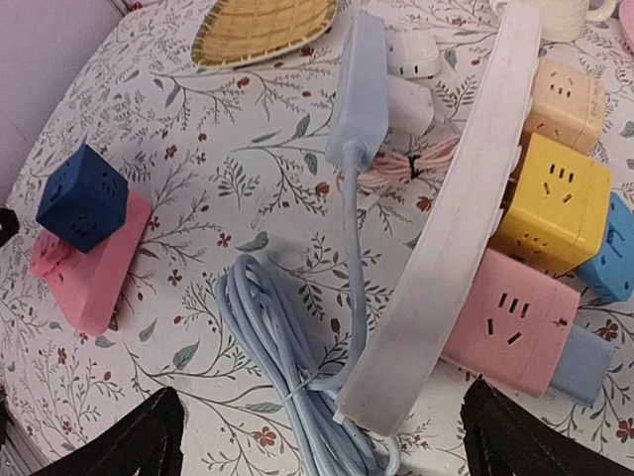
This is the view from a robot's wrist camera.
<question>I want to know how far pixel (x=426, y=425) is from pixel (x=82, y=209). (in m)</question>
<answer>0.292 m</answer>
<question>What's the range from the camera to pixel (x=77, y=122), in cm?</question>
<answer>41.0 cm</answer>
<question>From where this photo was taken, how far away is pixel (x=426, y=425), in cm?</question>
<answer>18.3 cm</answer>
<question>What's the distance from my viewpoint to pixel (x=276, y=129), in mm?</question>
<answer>290 mm</answer>
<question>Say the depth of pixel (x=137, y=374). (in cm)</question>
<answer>24.3 cm</answer>
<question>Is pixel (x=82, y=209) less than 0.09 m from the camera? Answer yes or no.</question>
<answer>no</answer>
